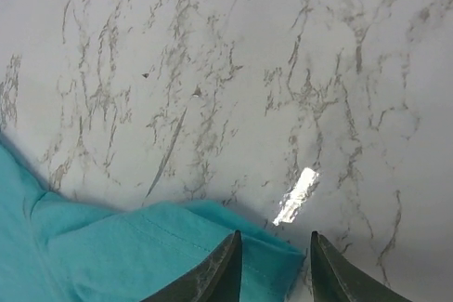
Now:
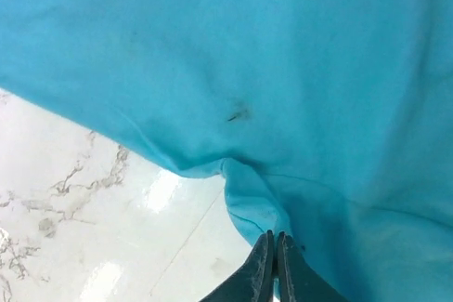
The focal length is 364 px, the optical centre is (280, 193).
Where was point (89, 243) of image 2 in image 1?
out of view
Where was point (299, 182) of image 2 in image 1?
out of view
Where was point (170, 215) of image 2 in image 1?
out of view
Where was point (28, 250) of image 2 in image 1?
out of view
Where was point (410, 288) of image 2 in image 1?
out of view
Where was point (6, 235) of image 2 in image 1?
out of view
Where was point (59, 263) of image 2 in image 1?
out of view
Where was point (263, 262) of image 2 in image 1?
on the gripper
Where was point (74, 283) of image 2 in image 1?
out of view
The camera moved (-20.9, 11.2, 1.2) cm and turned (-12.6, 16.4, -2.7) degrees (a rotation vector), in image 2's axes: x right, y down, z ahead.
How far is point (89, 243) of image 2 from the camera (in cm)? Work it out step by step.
Same point in image 1: out of view, so can't triangulate
Estimated depth ≈ 23.0 cm
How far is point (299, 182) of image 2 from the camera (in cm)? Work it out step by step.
Same point in image 1: out of view, so can't triangulate
Estimated depth ≈ 19.4 cm
